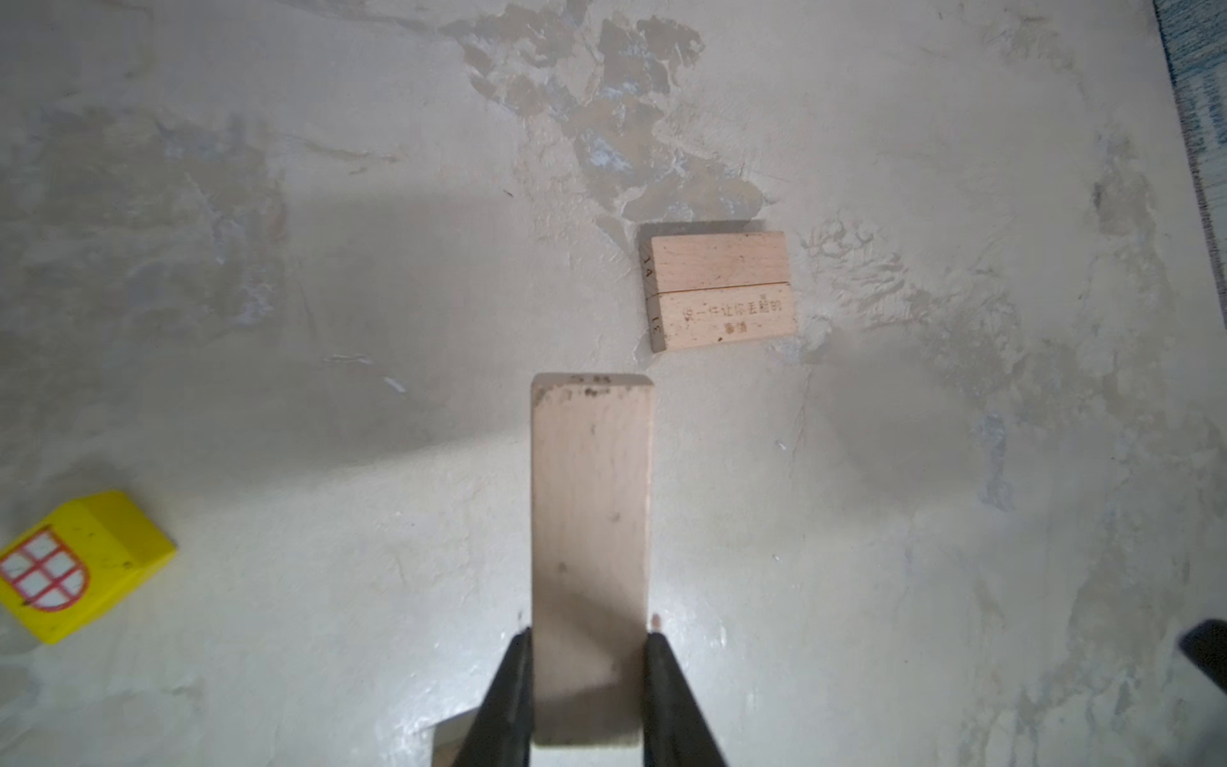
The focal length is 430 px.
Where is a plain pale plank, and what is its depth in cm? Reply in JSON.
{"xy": [590, 411], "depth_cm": 8.3}
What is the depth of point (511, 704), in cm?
6.9
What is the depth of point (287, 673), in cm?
15.7
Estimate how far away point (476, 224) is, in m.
0.190
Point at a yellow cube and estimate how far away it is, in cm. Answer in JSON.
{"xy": [91, 552], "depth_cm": 12.9}
